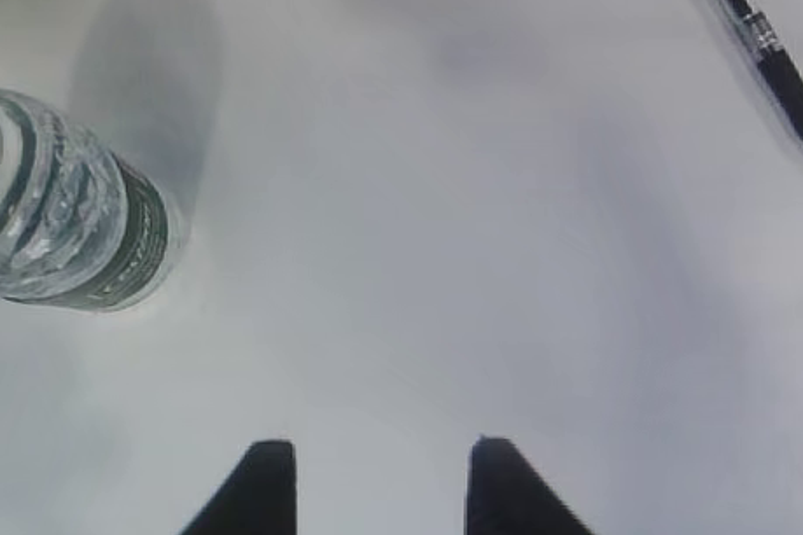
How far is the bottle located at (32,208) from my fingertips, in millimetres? 162 millimetres
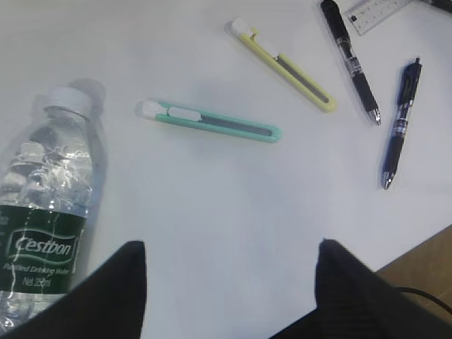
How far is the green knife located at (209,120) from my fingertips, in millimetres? 240 millimetres
